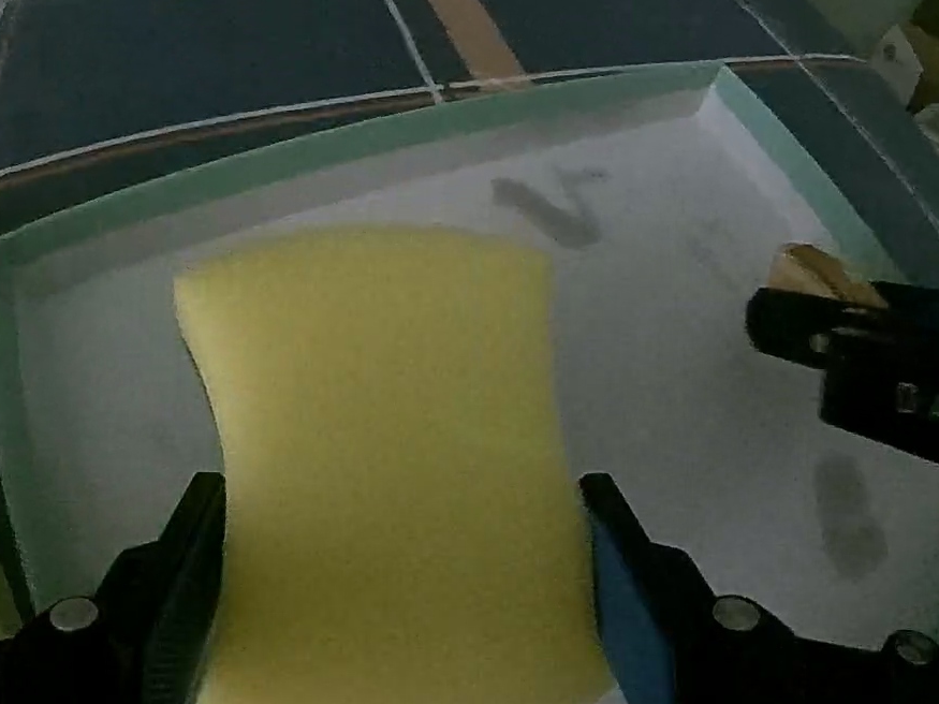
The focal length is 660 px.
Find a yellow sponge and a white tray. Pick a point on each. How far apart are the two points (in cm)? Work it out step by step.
Yellow sponge: at (389, 489), depth: about 10.0 cm
White tray: at (685, 277), depth: about 22.2 cm
Offset across the image: about 11.3 cm
Depth offset = 22.2 - 10.0 = 12.2 cm
Straight-line distance = sqrt(offset across the image^2 + depth offset^2) = sqrt(11.3^2 + 12.2^2) = 16.6 cm
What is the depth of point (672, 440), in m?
0.189
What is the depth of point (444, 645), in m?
0.088
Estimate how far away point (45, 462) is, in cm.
15.6
